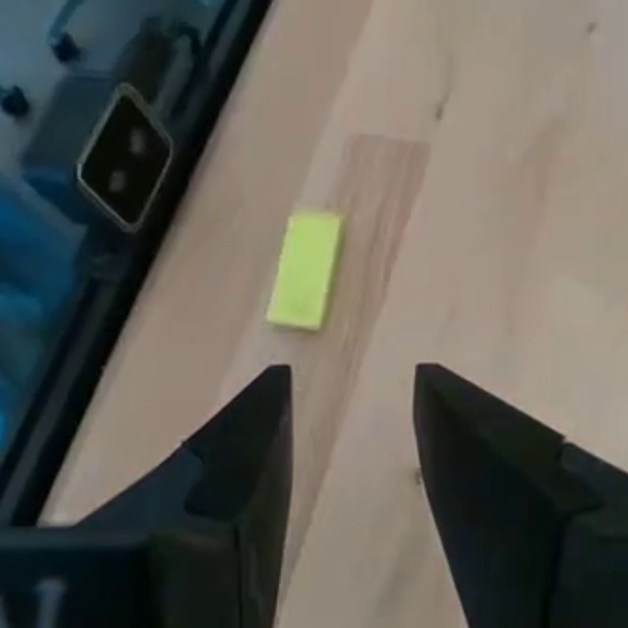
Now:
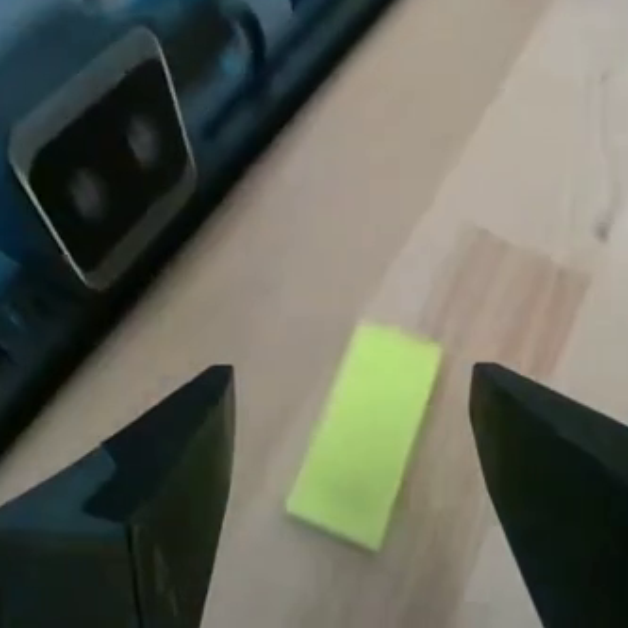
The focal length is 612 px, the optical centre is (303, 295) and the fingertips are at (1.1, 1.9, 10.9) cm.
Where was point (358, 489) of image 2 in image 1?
[304, 303]
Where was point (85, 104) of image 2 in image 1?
[98, 135]
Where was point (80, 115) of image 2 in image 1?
[96, 141]
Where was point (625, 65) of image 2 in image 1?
out of view
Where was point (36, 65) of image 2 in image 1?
[71, 123]
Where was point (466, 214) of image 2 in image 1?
[350, 126]
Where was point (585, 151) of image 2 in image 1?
[425, 55]
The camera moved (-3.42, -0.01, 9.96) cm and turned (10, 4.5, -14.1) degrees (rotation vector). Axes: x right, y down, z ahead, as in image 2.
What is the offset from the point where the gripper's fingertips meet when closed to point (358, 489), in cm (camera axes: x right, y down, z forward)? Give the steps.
In image 1: (304, 303)
Lens distortion: small
Corrected for the turn = (304, 303) rotated by (-10, -4.5, 14.1) degrees = (240, 404)
Shift in x = 240 - 358 = -118 px
Pixels from centre = 240 - 303 = -63 px
Depth = (focal length * move right - pixels from centre * move ahead) / shift = (612 * (-3.42) - (-63) * 9.96) / (-118) = (-2093.04 - (-627.48)) / (-118) = -1465.56 / (-118) = 12.4 cm
Right of the camera = (x - centre x) * depth / focal length = (358 - 303) * 12.4 / 612 = 1.1 cm
Down from the camera = (y - centre y) * depth / focal length = (489 - 295) * 12.4 / 612 = 3.9 cm
Offset = (right, down, depth) - fingertips = (1.1, 3.9, 12.4) - (1.1, 1.9, 10.9) = (0.0, 2.0, 1.5) cm
Between the fingers? no
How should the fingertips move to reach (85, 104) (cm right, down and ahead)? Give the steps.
In image 1: (98, 135)
Lens distortion: small
Corrected for the turn = (98, 135) rotated by (-10, -4.5, 14.1) degrees = (84, 192)
Shift in y = 192 - 104 = 88 px
Pixels from centre = 192 - 295 = -103 px
Depth = (focal length * move down - pixels from centre * move ahead) / shift = (612 * (-0.01) - (-103) * 9.96) / 88 = (-6.12 - (-1025.88)) / 88 = 1019.76 / 88 = 11.6 cm
Right of the camera = (x - centre x) * depth / focal length = (85 - 303) * 11.6 / 612 = -4.1 cm
Down from the camera = (y - centre y) * depth / focal length = (104 - 295) * 11.6 / 612 = -3.6 cm
Offset = (right, down, depth) - fingertips = (-4.1, -3.6, 11.6) - (1.1, 1.9, 10.9) = (-5.2, -5.5, 0.7) cm
Between the fingers? no
